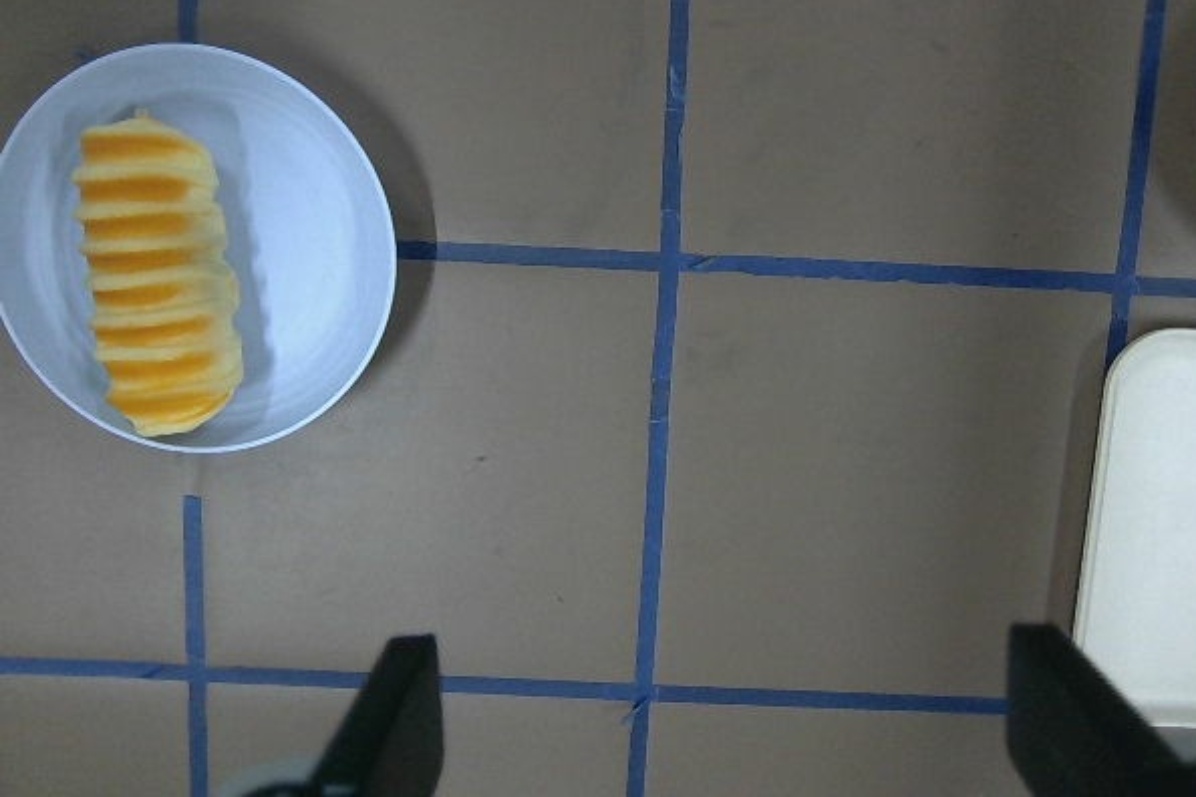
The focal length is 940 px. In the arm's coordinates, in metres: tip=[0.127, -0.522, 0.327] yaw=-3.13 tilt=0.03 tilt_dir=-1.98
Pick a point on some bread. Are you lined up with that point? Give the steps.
Bread: at (160, 276)
Where the gripper would land: (665, 371)
Error right in the image ≈ -0.237 m
Error up in the image ≈ 0.057 m
Image right, in the arm's axes = (cos(yaw), sin(yaw)) = (cos(-3.13), sin(-3.13)) = (-1.000, -0.012)
Image up, in the arm's axes = (-sin(yaw), cos(yaw)) = (0.012, -1.000)
Move = error right * image right + error up * image up = -0.237 * (-1.000, -0.012) + 0.057 * (0.012, -1.000) = (0.238, -0.054) m
New position = tip + move = (0.127, -0.522) + (0.238, -0.054) = (0.365, -0.576) m
Distance to move = sqrt(0.238^2 + (-0.054)^2) = 0.244 m
Lined up (within 0.02 m)? 0.244 >= 0.02, so no
